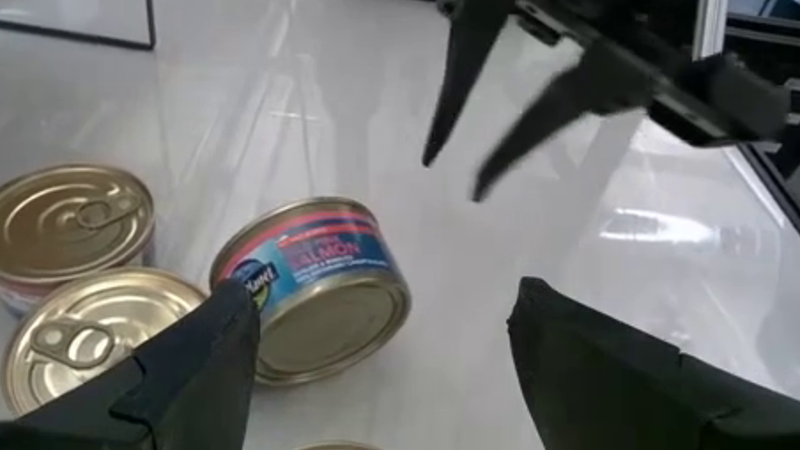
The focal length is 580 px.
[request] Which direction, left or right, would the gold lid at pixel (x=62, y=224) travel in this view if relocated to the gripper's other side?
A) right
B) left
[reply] A
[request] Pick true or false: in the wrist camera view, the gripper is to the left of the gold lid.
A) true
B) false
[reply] B
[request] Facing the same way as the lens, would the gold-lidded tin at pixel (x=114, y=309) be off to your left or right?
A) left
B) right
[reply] A
